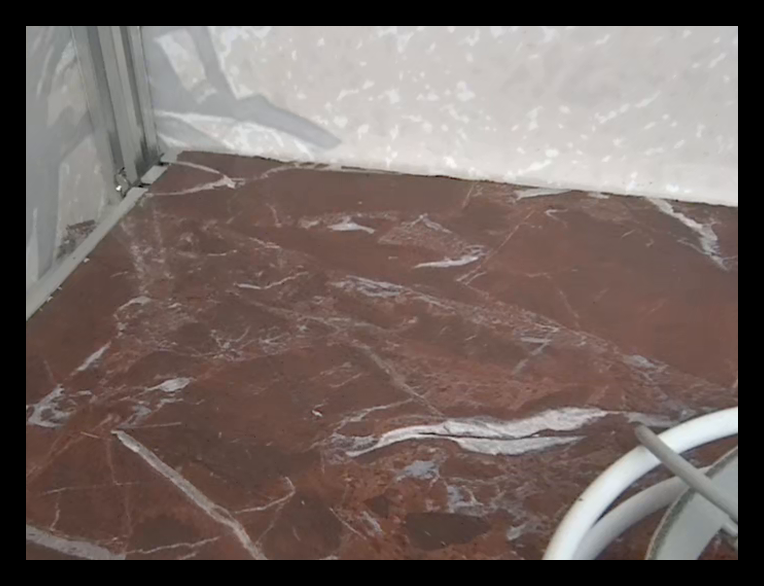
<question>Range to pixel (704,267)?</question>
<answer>Approximately 36.2 cm</answer>
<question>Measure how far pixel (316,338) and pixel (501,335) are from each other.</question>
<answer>Approximately 8.0 cm</answer>
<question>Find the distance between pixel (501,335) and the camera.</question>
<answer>Approximately 31.6 cm</answer>
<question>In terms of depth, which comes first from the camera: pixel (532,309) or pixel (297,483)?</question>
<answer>Pixel (297,483)</answer>
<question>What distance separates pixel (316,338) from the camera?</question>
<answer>Approximately 30.9 cm</answer>
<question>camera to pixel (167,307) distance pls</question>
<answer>Approximately 32.3 cm</answer>
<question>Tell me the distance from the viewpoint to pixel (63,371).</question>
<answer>Approximately 28.4 cm</answer>
